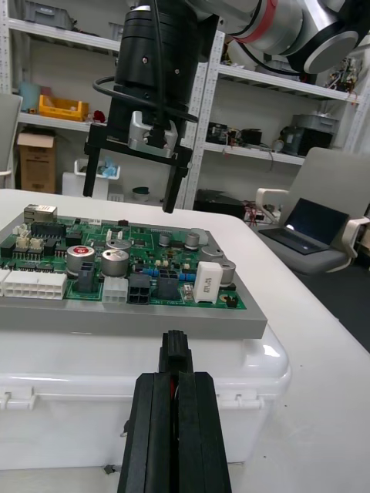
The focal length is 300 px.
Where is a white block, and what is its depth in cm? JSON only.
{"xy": [208, 278], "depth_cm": 19.1}
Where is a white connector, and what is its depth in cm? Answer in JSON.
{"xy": [112, 290], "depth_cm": 17.7}
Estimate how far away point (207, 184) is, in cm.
314.9
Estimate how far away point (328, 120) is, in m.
2.649
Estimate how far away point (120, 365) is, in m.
0.184
